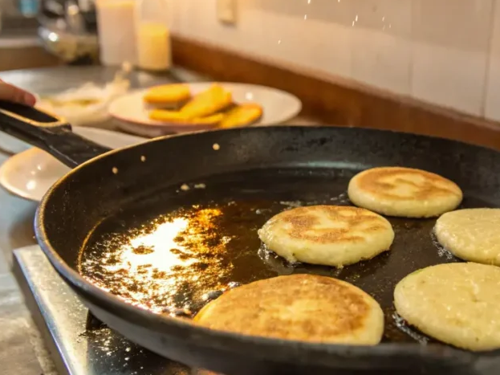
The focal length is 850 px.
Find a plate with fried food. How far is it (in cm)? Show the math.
Pixel: (201, 108)
Edge pixels: (111, 112), (299, 103)
Span in the image = sqrt((299 - 111)^2 + (112 - 103)^2) = 188 px
Actual span: about 25.5 cm
Depth = focal length * actual span / span in the image = 850 * 25.5 / 188 = 115.3 cm
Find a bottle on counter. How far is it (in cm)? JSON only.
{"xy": [152, 31], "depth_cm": 157.1}
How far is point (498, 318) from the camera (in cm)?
66.4
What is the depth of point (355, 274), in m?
0.75
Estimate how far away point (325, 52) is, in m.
1.16
